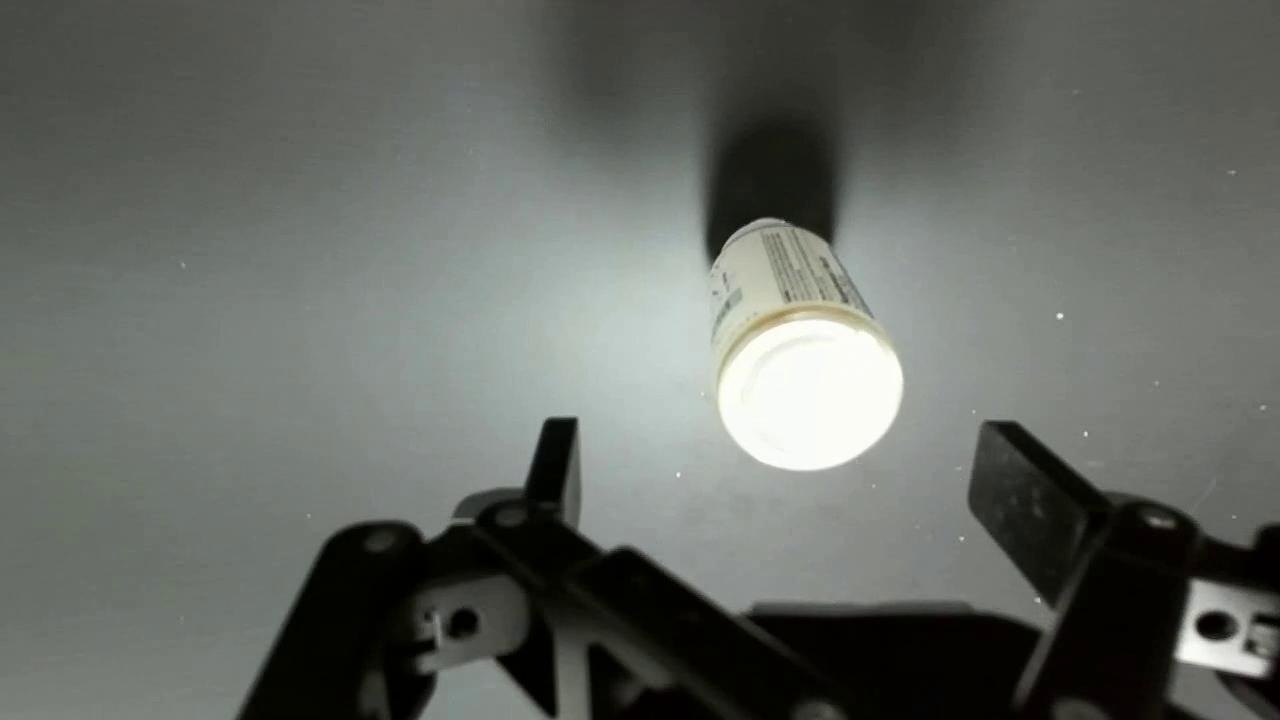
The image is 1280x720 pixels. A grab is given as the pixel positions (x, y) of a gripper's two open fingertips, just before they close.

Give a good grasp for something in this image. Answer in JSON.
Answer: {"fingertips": [[681, 382], [910, 306]]}

